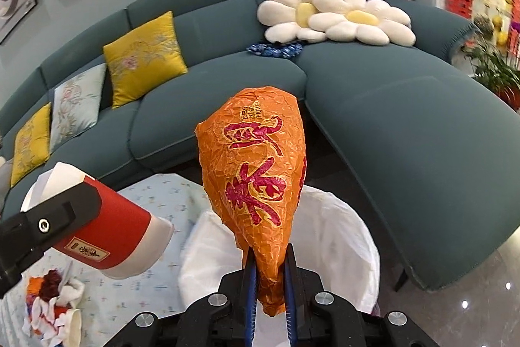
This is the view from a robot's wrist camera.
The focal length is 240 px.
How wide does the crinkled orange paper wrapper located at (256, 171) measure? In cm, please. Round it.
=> The width across the crinkled orange paper wrapper located at (256, 171) works out to 5 centimeters.
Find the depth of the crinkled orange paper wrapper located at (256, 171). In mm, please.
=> The crinkled orange paper wrapper located at (256, 171) sits 117 millimeters from the camera.
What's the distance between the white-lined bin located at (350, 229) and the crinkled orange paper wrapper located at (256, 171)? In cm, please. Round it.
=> Between the white-lined bin located at (350, 229) and the crinkled orange paper wrapper located at (256, 171), the distance is 22 centimeters.
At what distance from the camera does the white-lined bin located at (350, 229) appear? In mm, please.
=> The estimated depth of the white-lined bin located at (350, 229) from the camera is 301 millimeters.
